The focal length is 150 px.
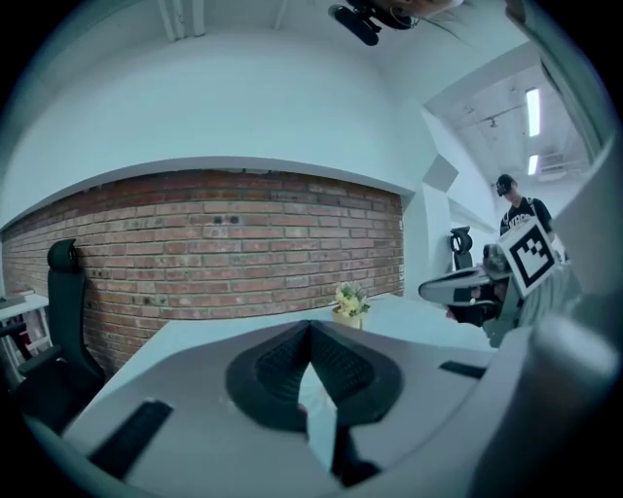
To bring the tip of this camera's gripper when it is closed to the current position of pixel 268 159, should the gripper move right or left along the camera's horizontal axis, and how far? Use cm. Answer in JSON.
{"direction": "left", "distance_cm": 18.1}

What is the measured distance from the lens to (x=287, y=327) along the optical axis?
0.318 ft

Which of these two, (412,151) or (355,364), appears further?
(412,151)

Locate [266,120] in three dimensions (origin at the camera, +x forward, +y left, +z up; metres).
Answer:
(0.505, 0.199, 0.565)

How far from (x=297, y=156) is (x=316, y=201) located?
0.246m

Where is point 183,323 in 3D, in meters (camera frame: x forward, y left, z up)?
(0.472, 0.552, -0.322)

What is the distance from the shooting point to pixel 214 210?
1.853ft

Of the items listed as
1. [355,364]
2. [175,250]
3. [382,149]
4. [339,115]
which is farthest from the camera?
[382,149]

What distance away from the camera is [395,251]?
922 mm

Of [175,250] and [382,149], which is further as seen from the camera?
[382,149]

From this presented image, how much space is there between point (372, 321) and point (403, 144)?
45.48 inches

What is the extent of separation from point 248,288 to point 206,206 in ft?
1.339

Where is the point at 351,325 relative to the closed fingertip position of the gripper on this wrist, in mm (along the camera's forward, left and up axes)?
(413, -148, -244)

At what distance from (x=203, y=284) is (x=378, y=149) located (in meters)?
1.139

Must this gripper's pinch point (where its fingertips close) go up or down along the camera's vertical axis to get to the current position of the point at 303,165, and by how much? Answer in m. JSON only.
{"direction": "up", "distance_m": 0.416}

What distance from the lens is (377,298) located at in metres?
0.806

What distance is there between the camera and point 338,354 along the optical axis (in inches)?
2.89

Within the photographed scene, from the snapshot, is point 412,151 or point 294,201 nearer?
point 294,201

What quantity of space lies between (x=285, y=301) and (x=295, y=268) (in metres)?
0.160

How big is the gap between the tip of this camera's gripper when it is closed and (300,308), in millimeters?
628

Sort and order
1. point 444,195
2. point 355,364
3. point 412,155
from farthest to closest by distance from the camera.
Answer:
point 444,195
point 412,155
point 355,364

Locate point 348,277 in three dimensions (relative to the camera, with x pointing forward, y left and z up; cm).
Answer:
(78.7, -20.5, -15.9)

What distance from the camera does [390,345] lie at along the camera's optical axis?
67 mm

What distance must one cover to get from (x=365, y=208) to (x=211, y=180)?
0.829m

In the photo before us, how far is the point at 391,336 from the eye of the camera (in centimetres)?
42.5

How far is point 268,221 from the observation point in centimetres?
64.6

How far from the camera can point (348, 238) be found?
31.12 inches
